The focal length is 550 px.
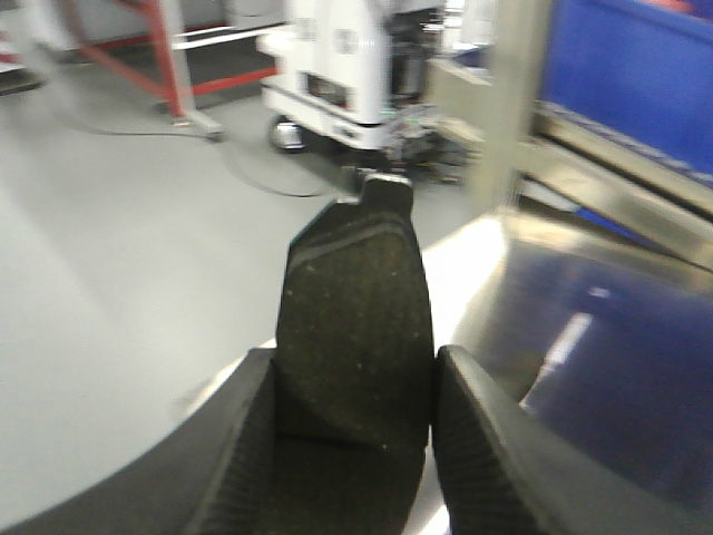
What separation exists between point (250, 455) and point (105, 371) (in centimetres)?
159.8

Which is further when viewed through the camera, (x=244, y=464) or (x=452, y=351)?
(x=452, y=351)

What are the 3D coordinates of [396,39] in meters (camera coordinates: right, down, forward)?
(0.145, -0.772, 2.017)

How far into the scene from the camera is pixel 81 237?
6.642 feet

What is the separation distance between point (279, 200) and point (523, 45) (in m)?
1.69

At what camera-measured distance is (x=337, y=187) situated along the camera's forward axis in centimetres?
232.8

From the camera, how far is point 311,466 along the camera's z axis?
4.65 inches

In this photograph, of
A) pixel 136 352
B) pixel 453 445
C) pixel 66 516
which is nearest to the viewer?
pixel 66 516

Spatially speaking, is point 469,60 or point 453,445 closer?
point 453,445

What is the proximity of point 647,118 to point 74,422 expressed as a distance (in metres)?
1.40

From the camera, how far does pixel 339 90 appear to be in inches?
84.59

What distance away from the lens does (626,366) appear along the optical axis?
488mm

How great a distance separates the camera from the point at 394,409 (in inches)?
4.70

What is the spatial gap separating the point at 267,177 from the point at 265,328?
3.102ft

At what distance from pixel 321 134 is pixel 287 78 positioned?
26.8 centimetres

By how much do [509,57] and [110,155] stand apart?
2.33 meters

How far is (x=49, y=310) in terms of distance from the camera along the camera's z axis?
1.71 meters

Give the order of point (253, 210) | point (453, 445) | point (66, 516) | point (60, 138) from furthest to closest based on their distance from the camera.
point (60, 138), point (253, 210), point (453, 445), point (66, 516)

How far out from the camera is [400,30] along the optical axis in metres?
2.01

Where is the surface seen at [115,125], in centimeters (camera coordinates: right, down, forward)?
(-123.5, -64.2, 283.4)

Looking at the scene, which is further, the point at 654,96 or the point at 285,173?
the point at 285,173

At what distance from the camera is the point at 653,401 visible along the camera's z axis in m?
0.46

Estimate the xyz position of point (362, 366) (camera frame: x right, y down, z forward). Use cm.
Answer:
(0.1, 2.5, 11.9)
